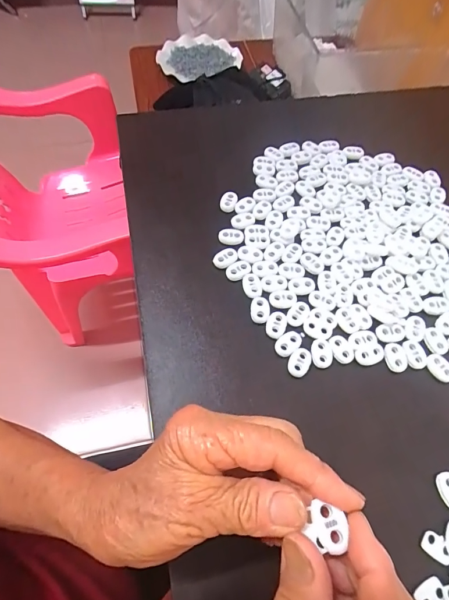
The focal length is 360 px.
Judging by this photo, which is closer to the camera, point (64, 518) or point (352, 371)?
point (64, 518)

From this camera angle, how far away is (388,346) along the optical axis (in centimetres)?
27.8

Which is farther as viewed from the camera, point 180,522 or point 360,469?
point 360,469

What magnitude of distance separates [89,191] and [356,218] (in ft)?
2.87

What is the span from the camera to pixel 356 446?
249 mm

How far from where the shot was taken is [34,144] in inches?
41.03

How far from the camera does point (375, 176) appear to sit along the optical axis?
0.36 metres

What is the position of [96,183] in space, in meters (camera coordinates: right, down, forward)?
(-0.358, -0.327, 1.005)

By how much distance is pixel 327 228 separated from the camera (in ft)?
1.08

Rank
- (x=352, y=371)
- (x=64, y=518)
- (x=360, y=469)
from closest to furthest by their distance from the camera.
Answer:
(x=64, y=518) → (x=360, y=469) → (x=352, y=371)

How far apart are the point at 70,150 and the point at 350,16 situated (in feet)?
2.85

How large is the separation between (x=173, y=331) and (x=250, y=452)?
5.38 inches

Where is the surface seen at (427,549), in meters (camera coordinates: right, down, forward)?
(0.123, 0.151, 0.218)

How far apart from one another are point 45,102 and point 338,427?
38.44 inches

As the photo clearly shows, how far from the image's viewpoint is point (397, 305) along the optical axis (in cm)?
29.1

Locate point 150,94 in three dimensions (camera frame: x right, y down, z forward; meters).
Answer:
(-0.160, -0.446, 0.779)

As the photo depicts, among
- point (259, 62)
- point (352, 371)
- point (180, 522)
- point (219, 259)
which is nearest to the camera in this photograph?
point (180, 522)

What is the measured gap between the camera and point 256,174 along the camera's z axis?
36.1 centimetres

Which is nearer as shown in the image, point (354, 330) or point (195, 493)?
point (195, 493)

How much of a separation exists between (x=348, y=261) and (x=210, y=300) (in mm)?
125

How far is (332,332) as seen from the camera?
281 millimetres

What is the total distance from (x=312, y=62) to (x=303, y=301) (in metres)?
0.53

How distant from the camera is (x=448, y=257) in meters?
0.32
